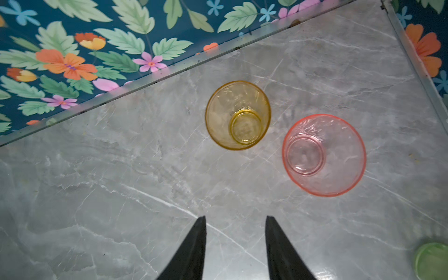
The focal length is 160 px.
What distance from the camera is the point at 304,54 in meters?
0.280

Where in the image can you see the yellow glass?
(237, 114)

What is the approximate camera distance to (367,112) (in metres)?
0.248

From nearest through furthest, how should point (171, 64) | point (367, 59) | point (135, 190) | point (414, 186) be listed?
point (414, 186) → point (367, 59) → point (135, 190) → point (171, 64)

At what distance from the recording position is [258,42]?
0.300 metres

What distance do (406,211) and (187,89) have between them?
0.398 metres

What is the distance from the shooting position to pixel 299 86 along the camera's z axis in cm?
27.5

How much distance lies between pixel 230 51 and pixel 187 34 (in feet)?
0.295

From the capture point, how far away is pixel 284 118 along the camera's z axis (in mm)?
273

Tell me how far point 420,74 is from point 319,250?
343mm

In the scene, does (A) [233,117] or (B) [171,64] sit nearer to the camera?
(A) [233,117]

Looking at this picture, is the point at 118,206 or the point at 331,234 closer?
the point at 331,234

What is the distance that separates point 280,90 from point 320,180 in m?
0.154

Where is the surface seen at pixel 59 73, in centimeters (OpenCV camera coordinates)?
(-33.9, -11.1, 30.4)

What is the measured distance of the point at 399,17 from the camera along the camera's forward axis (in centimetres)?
30.3

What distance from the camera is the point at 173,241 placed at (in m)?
0.282

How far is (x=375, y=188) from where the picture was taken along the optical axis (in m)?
0.233

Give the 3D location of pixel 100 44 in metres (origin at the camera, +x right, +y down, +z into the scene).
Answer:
(-0.231, -0.146, 0.271)
